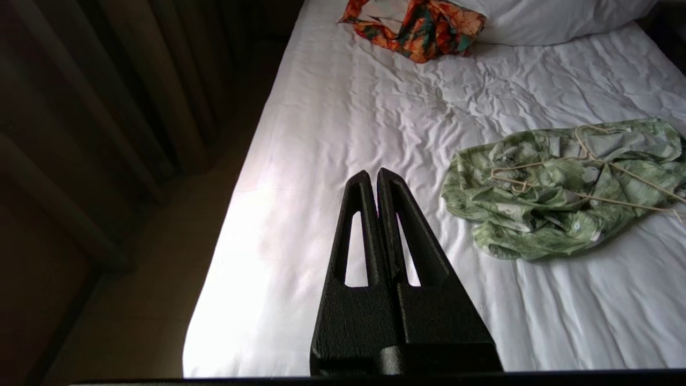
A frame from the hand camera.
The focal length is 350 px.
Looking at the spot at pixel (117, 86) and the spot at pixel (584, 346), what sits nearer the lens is the spot at pixel (584, 346).
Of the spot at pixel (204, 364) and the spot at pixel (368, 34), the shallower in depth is the spot at pixel (204, 364).
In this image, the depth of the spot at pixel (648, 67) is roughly 38.3 inches.
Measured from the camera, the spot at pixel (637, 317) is 21.4 inches away.
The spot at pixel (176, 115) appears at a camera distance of 47.9 inches.
